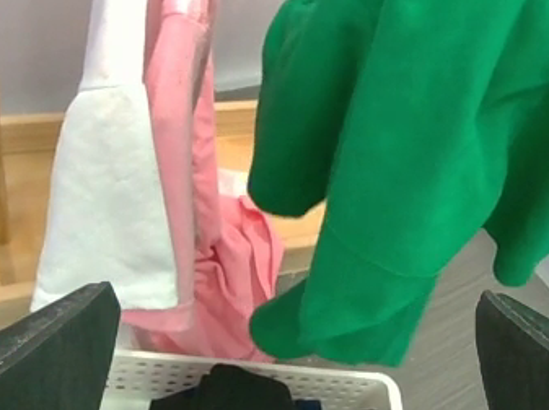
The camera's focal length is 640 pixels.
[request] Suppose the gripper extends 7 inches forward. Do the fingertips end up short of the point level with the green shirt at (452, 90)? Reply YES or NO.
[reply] NO.
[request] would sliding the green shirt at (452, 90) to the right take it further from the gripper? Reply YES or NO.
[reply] YES.
